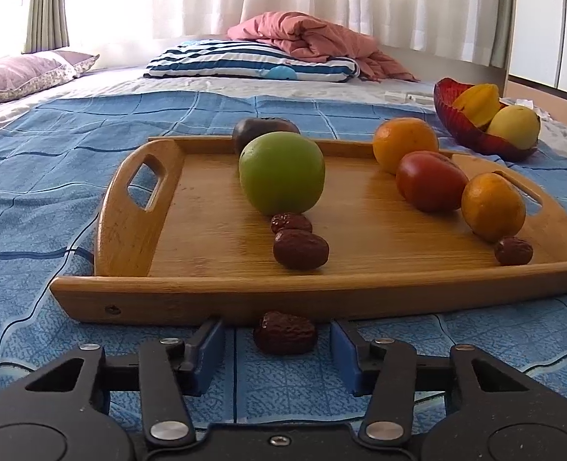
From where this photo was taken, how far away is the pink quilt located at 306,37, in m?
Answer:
1.07
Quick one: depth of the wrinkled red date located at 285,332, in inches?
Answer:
6
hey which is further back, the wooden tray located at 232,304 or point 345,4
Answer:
point 345,4
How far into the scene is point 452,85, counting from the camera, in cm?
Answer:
61
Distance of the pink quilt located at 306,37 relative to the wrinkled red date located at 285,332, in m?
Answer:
1.14
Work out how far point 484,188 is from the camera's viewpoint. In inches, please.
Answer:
9
